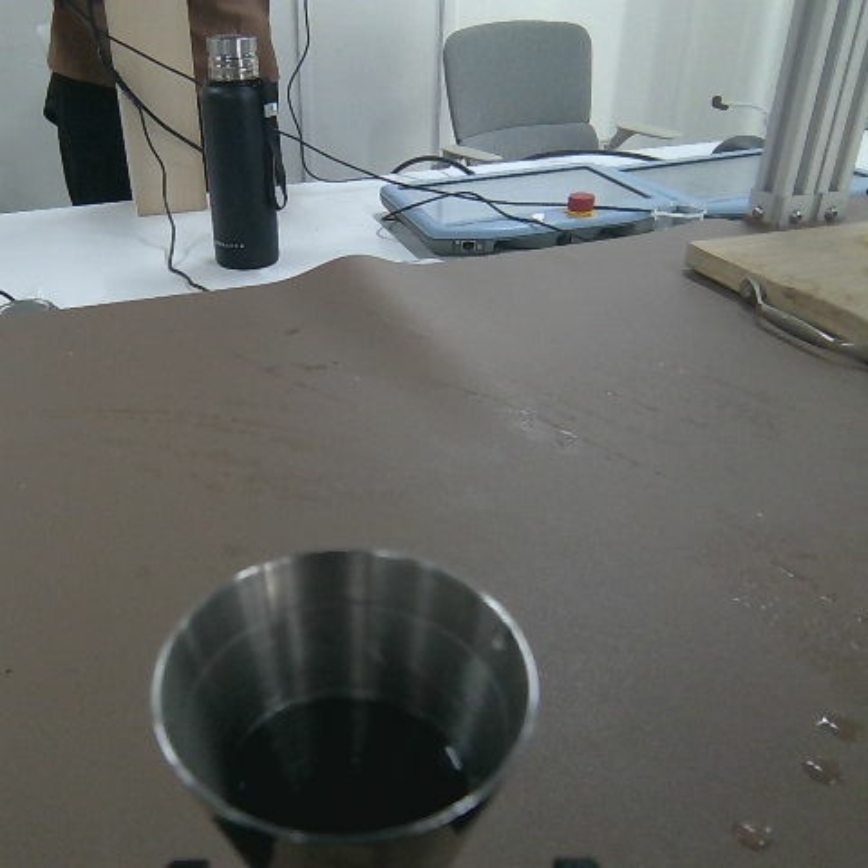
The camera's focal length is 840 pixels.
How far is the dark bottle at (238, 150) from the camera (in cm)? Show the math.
Physical span ≈ 7.6 cm
Endpoints: (204, 153), (278, 148)
Apparent span = √((278 - 204)² + (153 - 148)²) = 74 px
Depth = focal length × physical span / apparent span = 840 × 7.6 / 74 = 86.3 cm
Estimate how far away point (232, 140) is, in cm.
83.9
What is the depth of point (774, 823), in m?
0.21
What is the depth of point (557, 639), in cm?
26.9
